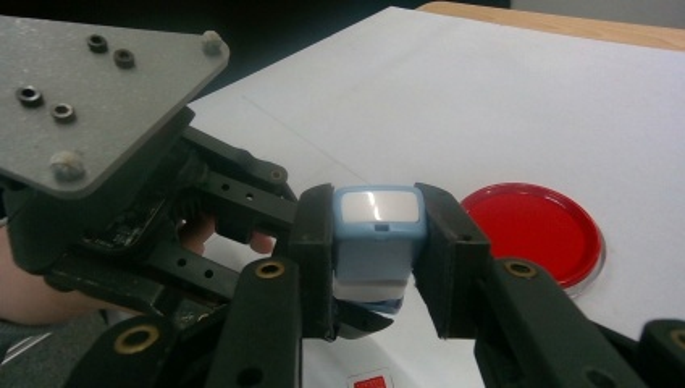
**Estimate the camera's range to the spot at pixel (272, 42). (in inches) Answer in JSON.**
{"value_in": 20.5}

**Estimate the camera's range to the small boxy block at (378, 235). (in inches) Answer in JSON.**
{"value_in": 3.3}

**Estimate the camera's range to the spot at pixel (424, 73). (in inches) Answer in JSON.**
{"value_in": 15.0}

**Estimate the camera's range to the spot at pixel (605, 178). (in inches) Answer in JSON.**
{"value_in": 9.1}

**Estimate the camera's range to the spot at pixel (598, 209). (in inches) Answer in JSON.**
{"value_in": 8.4}

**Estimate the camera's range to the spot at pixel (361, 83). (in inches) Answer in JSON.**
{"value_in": 15.5}

